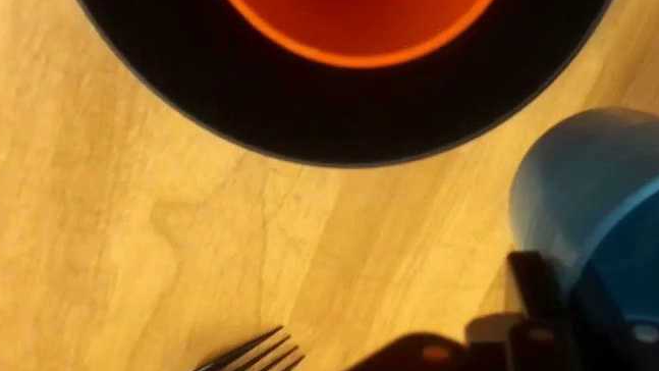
* **less depth (point (x=358, y=160) vs point (x=14, y=129)):** point (x=358, y=160)
* **less depth (point (x=141, y=50) vs point (x=570, y=99)):** point (x=141, y=50)
* **point (x=428, y=309) z distance from camera (m):** 0.330
* **camera depth of point (x=463, y=190) (m):** 0.308
